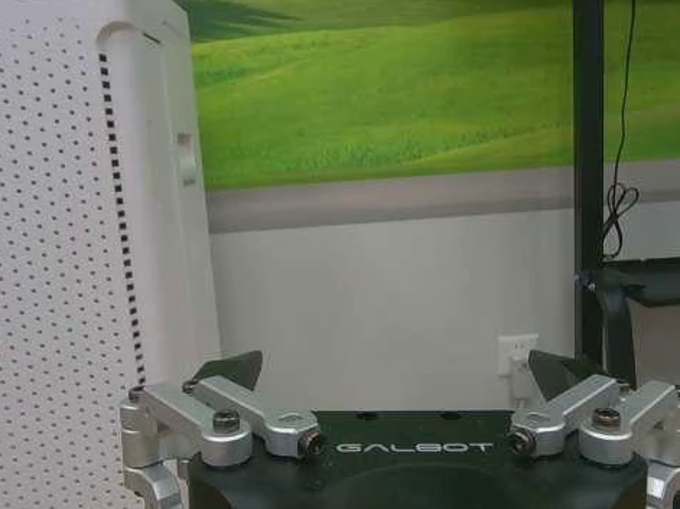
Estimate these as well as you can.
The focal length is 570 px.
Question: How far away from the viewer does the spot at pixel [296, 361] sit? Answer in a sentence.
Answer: The z-distance from the camera to the spot at pixel [296, 361] is 1.18m.

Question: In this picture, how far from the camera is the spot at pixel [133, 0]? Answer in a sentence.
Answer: From the viewpoint of this photo, the spot at pixel [133, 0] is 0.62m away.

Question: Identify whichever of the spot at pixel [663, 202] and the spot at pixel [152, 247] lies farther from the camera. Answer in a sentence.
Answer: Ranking the spot at pixel [663, 202] and the spot at pixel [152, 247] by depth, the farther comes out as the spot at pixel [663, 202].

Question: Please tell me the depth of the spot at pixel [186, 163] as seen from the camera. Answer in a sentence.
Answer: The estimated depth of the spot at pixel [186, 163] from the camera is 0.81m.

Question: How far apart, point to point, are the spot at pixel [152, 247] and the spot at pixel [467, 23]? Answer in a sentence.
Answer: The 3D distance between the spot at pixel [152, 247] and the spot at pixel [467, 23] comes to 0.73m.

